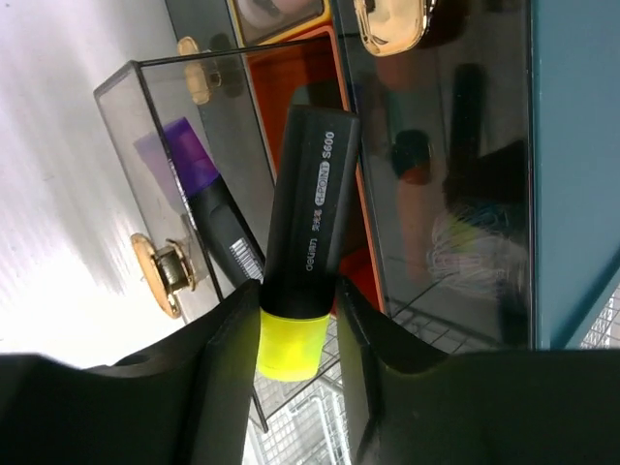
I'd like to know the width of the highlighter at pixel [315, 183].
Around 1.0in across.

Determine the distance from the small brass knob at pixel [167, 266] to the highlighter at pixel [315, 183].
Approximately 3.0in.

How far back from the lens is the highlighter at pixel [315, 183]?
The camera is 4.7in from the highlighter at pixel [315, 183].

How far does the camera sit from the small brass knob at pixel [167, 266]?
Roughly 6.2in from the viewpoint.

